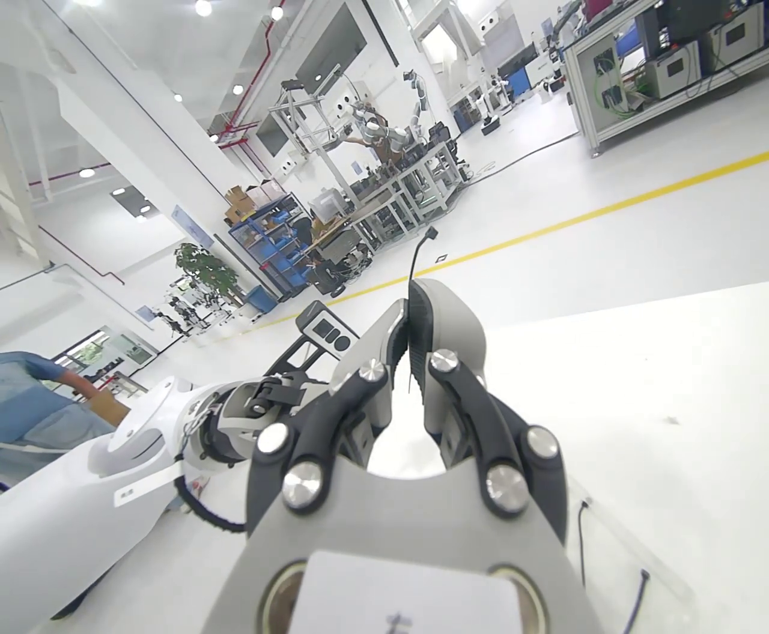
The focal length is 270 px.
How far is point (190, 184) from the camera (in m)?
4.317
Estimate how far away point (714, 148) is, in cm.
161.9
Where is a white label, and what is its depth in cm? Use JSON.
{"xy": [348, 593], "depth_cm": 4.5}
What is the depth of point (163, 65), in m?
4.294
